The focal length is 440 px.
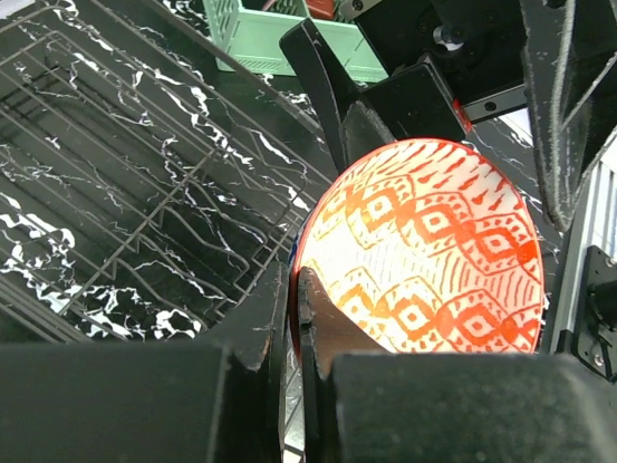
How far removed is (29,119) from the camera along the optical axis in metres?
0.393

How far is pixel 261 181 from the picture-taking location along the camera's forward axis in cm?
47.3

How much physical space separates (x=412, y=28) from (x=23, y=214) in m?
0.338

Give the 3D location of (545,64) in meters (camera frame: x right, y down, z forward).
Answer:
(0.084, -0.059, 0.153)

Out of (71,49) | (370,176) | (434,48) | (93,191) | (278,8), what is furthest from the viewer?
(278,8)

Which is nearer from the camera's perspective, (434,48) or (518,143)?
(434,48)

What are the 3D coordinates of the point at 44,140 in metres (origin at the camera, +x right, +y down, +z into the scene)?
(-0.244, -0.084, 0.391)

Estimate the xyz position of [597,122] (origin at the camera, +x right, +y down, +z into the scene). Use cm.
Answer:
(11.8, -4.5, 17.6)

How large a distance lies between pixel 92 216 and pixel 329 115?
10.37 inches

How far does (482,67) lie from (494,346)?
0.444 ft

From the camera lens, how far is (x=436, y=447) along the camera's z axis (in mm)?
37

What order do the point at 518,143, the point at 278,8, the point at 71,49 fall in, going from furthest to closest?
the point at 518,143, the point at 278,8, the point at 71,49

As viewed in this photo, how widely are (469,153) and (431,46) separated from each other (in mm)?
84

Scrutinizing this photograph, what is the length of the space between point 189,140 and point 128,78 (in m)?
0.092

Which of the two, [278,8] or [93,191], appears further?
[278,8]

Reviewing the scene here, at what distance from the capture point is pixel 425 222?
0.179 meters

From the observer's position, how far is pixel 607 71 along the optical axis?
177mm

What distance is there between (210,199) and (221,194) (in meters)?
0.013

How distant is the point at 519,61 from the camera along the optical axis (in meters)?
0.208

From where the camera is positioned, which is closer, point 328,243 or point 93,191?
point 328,243

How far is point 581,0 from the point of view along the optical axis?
16.4cm

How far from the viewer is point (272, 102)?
52.3cm

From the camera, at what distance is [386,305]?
0.179m
